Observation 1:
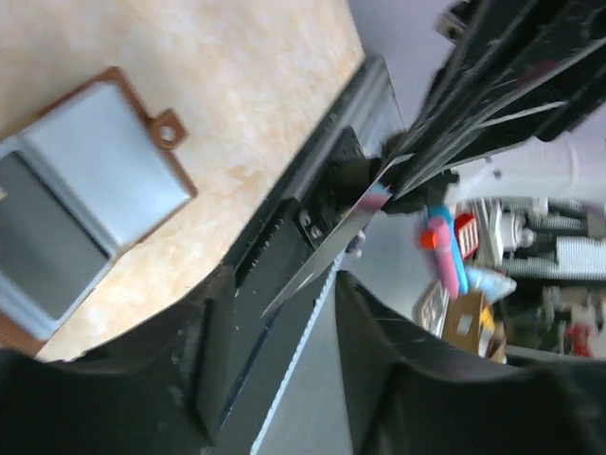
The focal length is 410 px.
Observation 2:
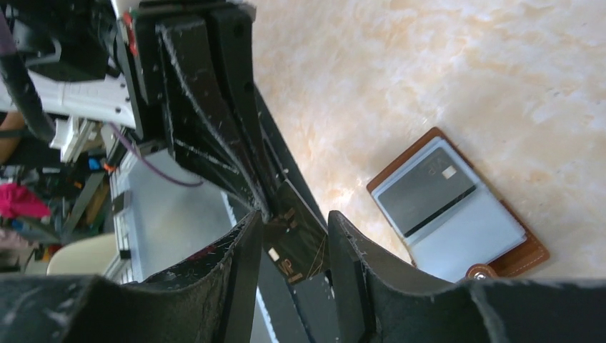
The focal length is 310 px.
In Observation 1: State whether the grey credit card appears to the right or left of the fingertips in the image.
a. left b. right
a
